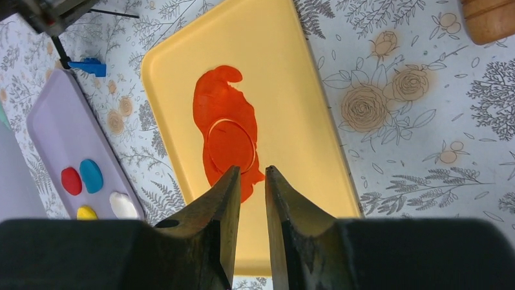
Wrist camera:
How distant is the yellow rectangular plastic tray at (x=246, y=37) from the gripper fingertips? about 18.7 centimetres
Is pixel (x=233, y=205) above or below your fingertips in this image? below
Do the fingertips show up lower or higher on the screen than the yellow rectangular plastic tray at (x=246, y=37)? lower
